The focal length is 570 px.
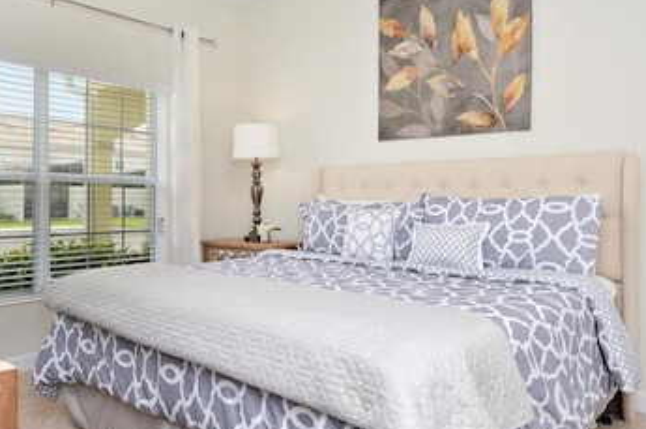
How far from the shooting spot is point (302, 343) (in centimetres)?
157

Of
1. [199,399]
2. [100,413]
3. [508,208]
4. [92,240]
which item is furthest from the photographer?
[92,240]

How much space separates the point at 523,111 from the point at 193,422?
2.38m

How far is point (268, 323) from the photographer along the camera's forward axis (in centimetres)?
168

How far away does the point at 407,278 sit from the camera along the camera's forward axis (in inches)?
104

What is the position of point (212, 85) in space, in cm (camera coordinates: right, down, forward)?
(-88, -103, 440)

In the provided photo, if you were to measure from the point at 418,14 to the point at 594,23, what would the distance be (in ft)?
3.36

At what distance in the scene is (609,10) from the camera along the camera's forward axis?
2.94 m

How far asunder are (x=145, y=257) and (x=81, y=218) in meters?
0.58

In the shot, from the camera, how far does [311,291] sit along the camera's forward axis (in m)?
2.09

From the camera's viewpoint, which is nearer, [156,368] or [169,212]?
[156,368]

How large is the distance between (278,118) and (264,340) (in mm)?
2921

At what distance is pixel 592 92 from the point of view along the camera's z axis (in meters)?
3.02

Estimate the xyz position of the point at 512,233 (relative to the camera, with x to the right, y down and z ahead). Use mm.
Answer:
(895, 80, 2820)

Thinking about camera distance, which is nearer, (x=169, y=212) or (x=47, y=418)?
(x=47, y=418)

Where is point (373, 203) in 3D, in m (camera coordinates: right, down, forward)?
(0.29, -0.08, 3.42)

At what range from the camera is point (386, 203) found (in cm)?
335

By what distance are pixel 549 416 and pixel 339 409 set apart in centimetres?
79

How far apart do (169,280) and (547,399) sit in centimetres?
138

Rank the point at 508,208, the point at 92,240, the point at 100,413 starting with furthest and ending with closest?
the point at 92,240
the point at 508,208
the point at 100,413

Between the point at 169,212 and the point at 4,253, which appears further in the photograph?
the point at 169,212

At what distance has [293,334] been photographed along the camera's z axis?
5.27 ft

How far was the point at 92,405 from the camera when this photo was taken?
7.96ft
